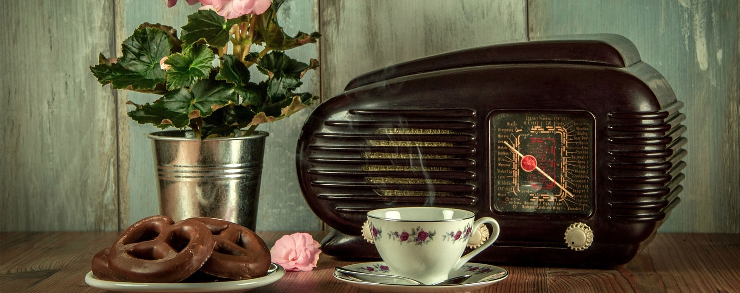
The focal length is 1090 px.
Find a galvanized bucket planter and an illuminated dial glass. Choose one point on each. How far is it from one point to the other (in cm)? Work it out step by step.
Galvanized bucket planter: at (209, 176), depth: about 96.2 cm
Illuminated dial glass: at (542, 163), depth: about 90.9 cm
Gap across the image: about 28.6 cm
Depth gap = 96.2 - 90.9 = 5.3 cm
Distance = sqrt(gap across the image^2 + depth gap^2) = sqrt(28.6^2 + 5.3^2) = 29.1 cm
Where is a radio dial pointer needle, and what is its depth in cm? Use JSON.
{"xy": [540, 170], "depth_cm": 90.9}
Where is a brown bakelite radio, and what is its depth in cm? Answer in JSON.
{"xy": [506, 147], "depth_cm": 91.6}
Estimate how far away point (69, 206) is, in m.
1.143
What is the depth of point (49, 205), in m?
1.142
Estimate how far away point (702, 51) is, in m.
1.067
